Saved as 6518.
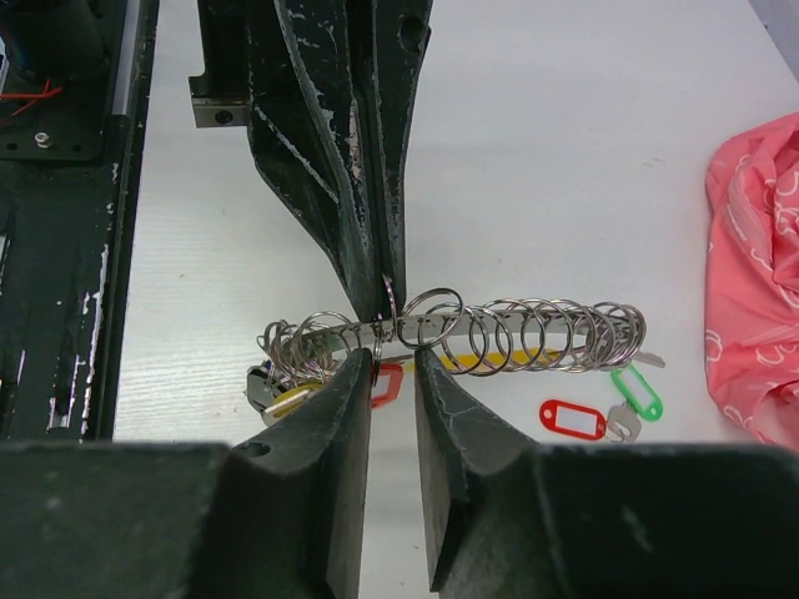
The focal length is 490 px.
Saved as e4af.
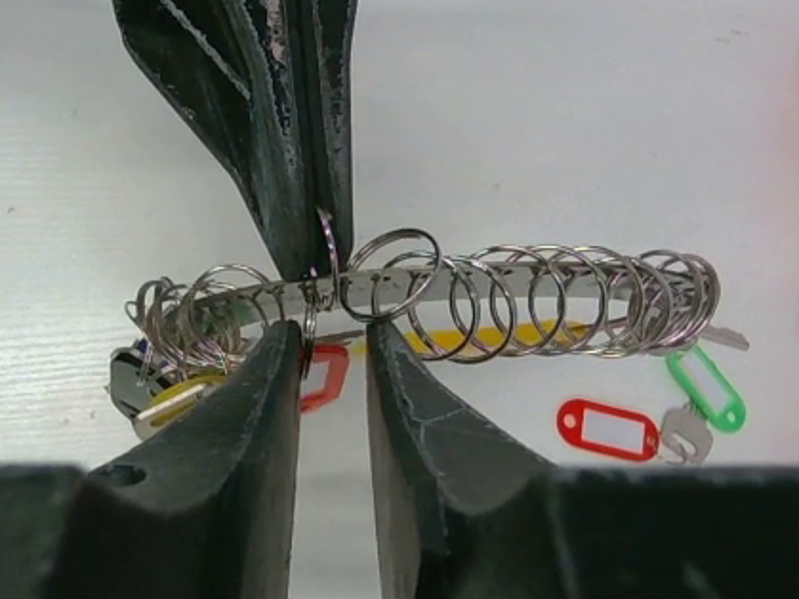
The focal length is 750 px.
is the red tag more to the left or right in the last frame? right
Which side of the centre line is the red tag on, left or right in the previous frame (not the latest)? right
